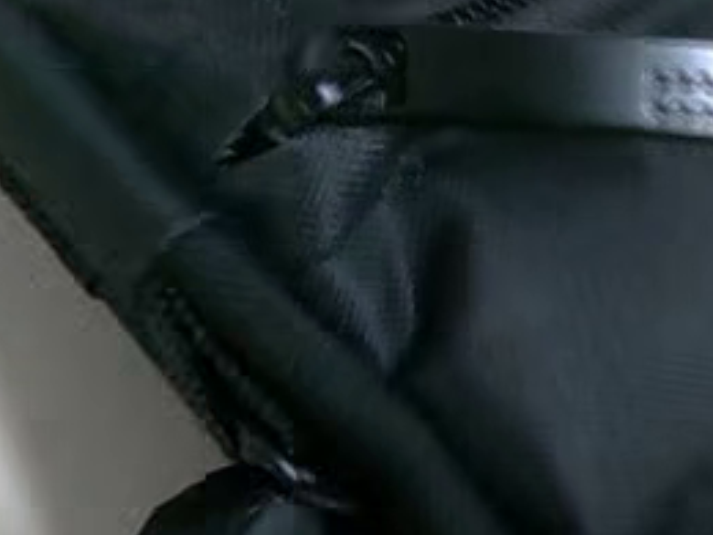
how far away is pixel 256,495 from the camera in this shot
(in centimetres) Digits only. 7.4
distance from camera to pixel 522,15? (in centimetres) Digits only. 10.3
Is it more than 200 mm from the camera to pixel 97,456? No.
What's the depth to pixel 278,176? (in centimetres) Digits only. 8.6
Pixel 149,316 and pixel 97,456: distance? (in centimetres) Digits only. 2.6
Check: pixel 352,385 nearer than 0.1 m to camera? Yes.
